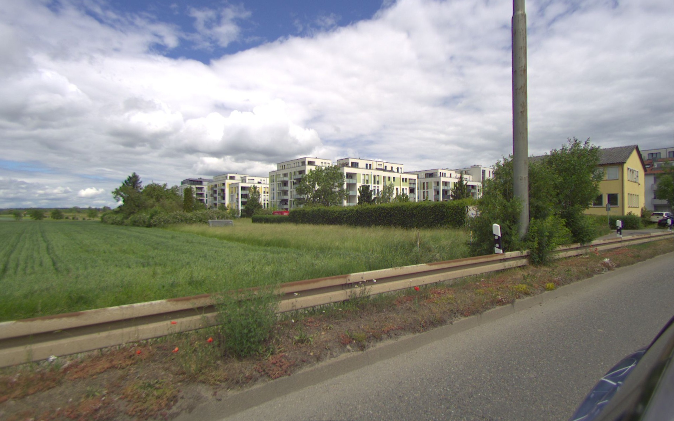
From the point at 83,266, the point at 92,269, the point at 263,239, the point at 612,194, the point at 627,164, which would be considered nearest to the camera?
the point at 92,269

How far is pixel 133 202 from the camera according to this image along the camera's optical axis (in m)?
77.3

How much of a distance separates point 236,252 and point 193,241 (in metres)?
11.0

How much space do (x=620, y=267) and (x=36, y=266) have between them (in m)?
20.3

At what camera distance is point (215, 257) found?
1700 cm

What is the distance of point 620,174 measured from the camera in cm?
4423

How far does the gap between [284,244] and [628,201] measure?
44.5 m

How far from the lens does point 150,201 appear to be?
79.6 metres

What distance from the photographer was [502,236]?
291 inches

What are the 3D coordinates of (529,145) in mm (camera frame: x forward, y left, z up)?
(7596, -4291, 1275)

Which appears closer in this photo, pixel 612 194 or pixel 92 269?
pixel 92 269

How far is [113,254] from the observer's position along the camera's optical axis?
19.0m

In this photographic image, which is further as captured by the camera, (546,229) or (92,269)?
(92,269)

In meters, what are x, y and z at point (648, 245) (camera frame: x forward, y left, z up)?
(12.48, -11.34, -1.34)

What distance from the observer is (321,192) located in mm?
65179

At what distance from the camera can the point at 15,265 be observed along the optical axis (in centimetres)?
1484

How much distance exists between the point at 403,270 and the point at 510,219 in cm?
701

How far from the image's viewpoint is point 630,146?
47280 millimetres

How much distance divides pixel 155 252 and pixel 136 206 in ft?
219

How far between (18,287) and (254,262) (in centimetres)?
786

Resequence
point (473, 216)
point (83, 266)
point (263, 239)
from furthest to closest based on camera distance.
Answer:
point (263, 239) → point (83, 266) → point (473, 216)

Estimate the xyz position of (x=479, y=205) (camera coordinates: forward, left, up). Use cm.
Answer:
(768, -324, 3)

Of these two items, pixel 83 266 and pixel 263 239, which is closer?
pixel 83 266
